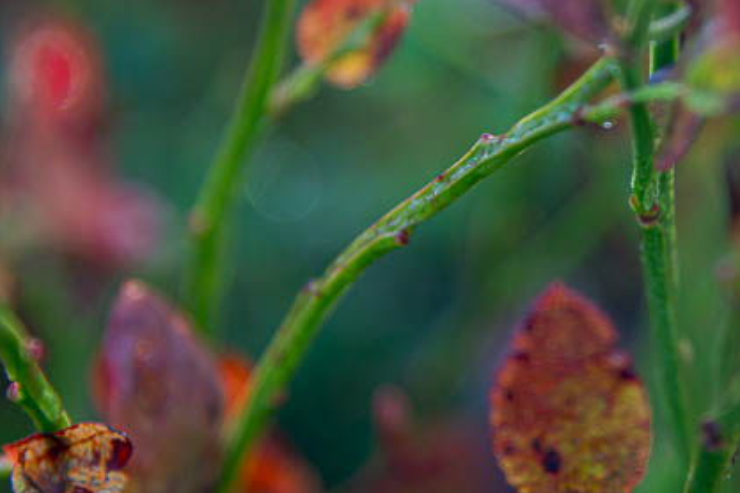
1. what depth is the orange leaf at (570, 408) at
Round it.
approx. 10 centimetres
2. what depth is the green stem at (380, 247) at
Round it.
approx. 9 centimetres
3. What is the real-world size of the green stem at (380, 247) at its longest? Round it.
approx. 3 centimetres
